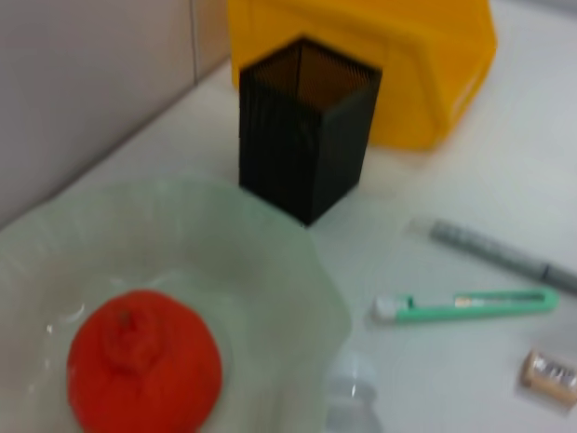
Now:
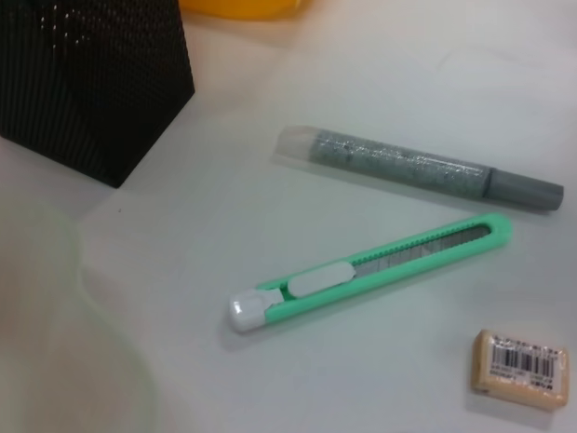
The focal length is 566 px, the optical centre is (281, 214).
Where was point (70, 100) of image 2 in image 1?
[311, 169]
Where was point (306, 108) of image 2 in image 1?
[430, 206]
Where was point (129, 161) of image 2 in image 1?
[319, 214]
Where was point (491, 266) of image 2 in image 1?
[542, 321]
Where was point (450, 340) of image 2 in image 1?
[510, 356]
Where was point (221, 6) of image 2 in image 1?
[383, 137]
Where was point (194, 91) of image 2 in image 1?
[357, 185]
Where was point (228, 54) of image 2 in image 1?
[382, 166]
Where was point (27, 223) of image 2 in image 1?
[283, 227]
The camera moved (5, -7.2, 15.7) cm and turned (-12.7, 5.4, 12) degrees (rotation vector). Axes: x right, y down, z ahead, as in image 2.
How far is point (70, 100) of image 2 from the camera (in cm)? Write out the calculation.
Same point in image 1: (311, 169)
Lens distortion: small
Corrected for the turn = (311, 169) rotated by (12.7, -5.4, -12) degrees = (234, 39)
Parallax in x = 234 - 70 = 164 px
Pixels from centre = 234 - 281 = -47 px
Depth = (focal length × move right - pixels from centre × move ahead) / parallax = (566 × 5 - (-47) × 15.7) / 164 = (2830 - (-737.9)) / 164 = 3567.9 / 164 = 21.8 cm
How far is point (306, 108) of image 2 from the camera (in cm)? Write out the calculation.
Same point in image 1: (430, 206)
Lens distortion: small
Corrected for the turn = (430, 206) rotated by (12.7, -5.4, -12) degrees = (360, 54)
Parallax in x = 360 - 306 = 54 px
Pixels from centre = 360 - 281 = 79 px
Depth = (focal length × move right - pixels from centre × move ahead) / parallax = (566 × 5 - 79 × 15.7) / 54 = (2830 - 1240.3) / 54 = 1589.7 / 54 = 29.4 cm
